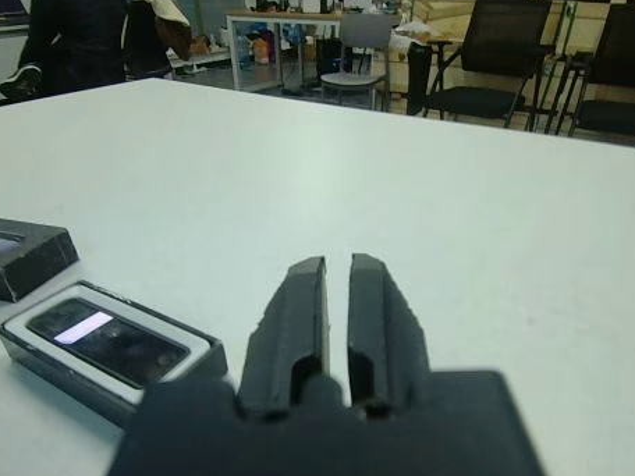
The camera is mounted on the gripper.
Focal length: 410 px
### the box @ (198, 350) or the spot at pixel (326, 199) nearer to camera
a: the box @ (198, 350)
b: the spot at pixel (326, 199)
a: the box @ (198, 350)

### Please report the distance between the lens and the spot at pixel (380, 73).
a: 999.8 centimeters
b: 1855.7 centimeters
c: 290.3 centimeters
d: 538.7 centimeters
c: 290.3 centimeters

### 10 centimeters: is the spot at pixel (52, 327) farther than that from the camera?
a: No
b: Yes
b: Yes

